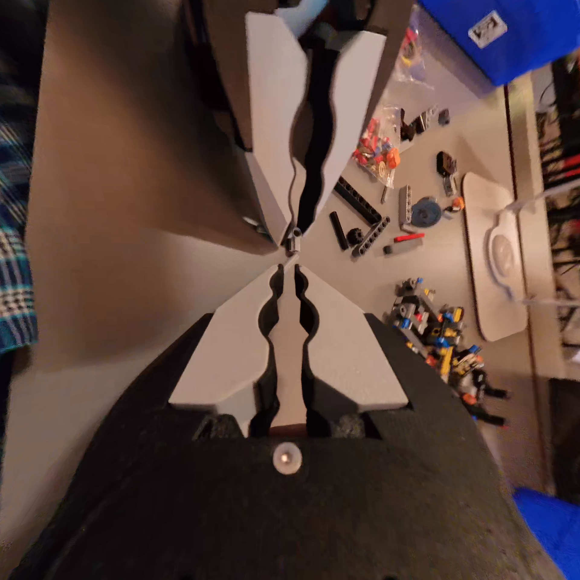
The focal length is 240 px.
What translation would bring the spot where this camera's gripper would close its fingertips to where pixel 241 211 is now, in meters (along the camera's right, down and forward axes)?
(-0.031, -0.034, 0.001)

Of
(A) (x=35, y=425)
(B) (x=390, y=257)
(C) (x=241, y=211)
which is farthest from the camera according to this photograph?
(B) (x=390, y=257)

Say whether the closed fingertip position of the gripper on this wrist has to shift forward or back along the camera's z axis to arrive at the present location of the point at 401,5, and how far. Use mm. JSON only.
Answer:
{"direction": "back", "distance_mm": 51}

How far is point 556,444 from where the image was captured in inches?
15.67

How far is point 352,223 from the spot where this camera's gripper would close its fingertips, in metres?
0.08

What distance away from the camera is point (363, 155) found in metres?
0.21

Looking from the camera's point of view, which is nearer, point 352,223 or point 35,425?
point 35,425

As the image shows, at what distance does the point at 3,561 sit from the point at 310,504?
0.14 metres

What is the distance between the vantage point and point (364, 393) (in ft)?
0.22

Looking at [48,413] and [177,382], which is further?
[48,413]

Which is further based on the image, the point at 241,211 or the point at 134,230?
the point at 241,211

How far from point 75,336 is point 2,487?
2.28 inches

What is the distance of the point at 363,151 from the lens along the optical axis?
211 millimetres

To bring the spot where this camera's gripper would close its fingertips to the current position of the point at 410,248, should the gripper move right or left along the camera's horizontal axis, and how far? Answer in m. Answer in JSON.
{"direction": "right", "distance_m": 0.116}

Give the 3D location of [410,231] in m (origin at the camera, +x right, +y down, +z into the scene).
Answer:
(0.121, -0.059, 0.244)

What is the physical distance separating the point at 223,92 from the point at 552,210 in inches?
87.16

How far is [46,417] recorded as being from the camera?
100 mm

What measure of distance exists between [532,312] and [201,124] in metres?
0.55

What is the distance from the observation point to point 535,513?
0.912ft

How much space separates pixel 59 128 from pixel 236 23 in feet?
0.31

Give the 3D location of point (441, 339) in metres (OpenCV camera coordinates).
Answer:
(0.132, 0.043, 0.212)

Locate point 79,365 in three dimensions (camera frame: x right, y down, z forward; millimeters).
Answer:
(-92, 33, 107)

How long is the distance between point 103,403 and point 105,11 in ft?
0.63

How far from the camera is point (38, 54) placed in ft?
0.51

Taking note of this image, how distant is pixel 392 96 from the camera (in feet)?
0.82

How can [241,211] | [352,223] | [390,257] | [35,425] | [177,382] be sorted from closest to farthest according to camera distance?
1. [177,382]
2. [35,425]
3. [241,211]
4. [352,223]
5. [390,257]

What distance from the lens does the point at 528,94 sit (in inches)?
20.26
